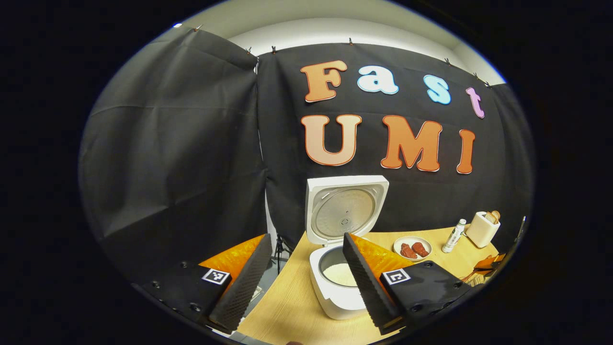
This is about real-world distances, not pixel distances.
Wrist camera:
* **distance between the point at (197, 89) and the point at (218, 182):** 51 centimetres.
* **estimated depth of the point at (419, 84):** 54 centimetres.
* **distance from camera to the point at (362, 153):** 75 centimetres.
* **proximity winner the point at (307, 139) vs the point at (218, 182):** The point at (218, 182).
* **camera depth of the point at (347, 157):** 79 centimetres.
